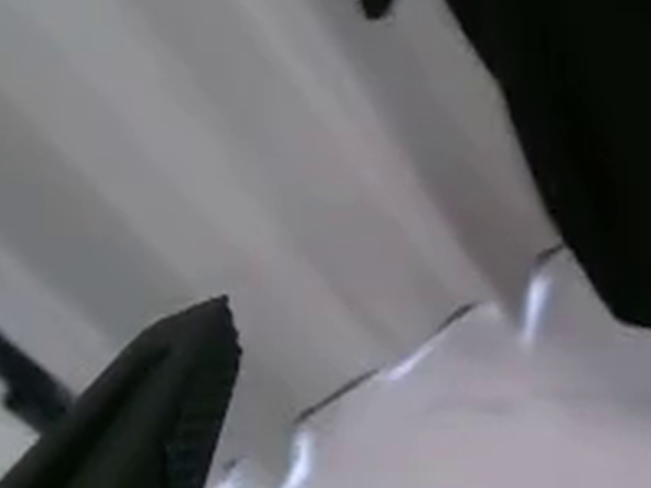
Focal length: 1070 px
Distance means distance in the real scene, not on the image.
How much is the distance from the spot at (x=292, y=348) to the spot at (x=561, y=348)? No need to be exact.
0.4 m.
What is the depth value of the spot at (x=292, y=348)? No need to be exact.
1.5 m.
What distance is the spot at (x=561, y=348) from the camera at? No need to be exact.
1.4 m.
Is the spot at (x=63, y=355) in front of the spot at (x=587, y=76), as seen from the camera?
Nope.
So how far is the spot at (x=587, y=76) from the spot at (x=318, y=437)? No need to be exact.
0.9 m.
